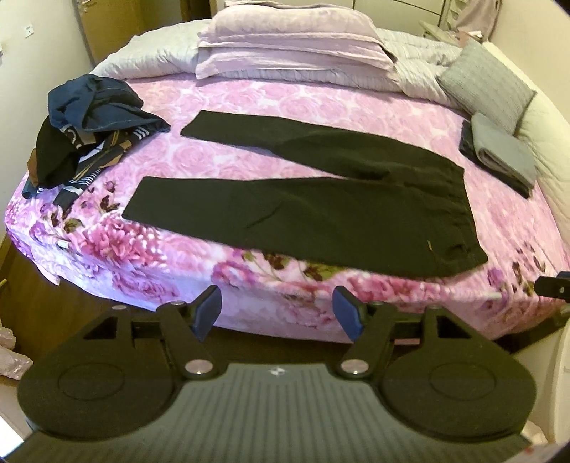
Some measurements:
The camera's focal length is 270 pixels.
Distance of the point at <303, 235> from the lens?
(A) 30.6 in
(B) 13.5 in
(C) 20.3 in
C
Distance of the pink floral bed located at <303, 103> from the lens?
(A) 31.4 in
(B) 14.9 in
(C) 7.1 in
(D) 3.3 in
A
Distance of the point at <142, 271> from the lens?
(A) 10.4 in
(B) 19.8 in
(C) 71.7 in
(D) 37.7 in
B
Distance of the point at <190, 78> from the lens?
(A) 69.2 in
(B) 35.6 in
B
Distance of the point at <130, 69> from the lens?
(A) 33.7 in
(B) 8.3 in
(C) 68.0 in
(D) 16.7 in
A
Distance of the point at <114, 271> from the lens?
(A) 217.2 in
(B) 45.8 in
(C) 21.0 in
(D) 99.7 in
C
